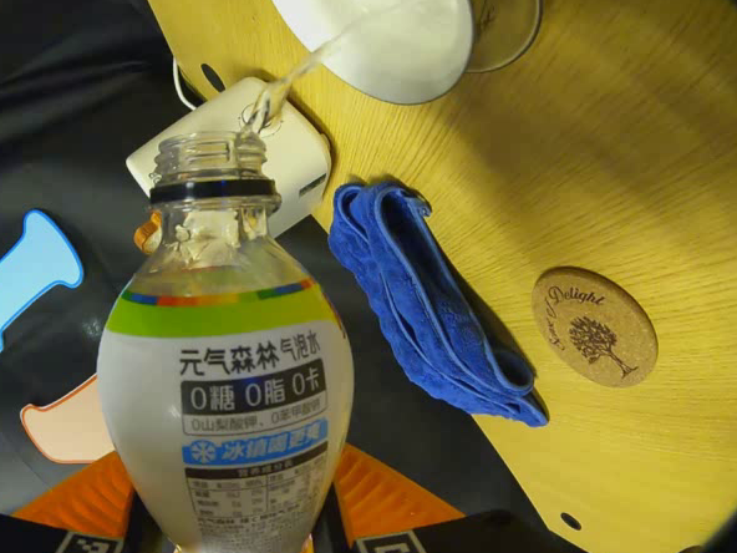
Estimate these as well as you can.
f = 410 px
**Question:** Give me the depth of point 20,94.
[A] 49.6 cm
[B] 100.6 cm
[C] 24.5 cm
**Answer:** A

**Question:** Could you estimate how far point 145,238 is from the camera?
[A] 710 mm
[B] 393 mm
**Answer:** B

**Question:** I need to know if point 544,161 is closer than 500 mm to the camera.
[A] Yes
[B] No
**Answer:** A

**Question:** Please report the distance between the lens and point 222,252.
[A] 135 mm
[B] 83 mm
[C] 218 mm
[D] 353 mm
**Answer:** B

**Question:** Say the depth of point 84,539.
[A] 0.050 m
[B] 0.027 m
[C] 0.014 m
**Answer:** A

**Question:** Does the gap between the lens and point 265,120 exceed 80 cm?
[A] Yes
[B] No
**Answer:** B

